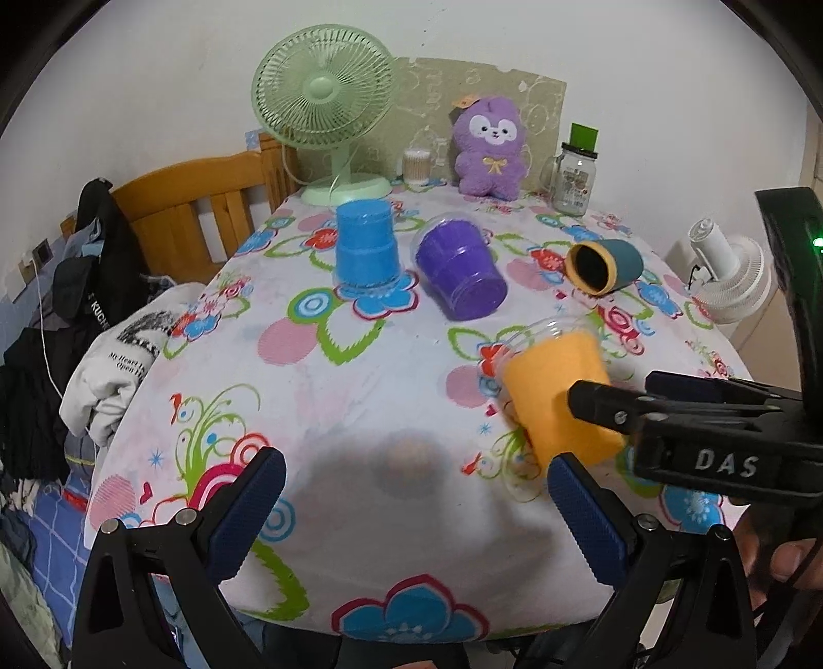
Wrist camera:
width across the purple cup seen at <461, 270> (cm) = 6.1
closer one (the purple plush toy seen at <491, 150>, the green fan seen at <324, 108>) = green fan
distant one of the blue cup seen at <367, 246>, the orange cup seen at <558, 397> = blue cup
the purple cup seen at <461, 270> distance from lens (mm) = 248
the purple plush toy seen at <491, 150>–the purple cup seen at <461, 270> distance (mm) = 393
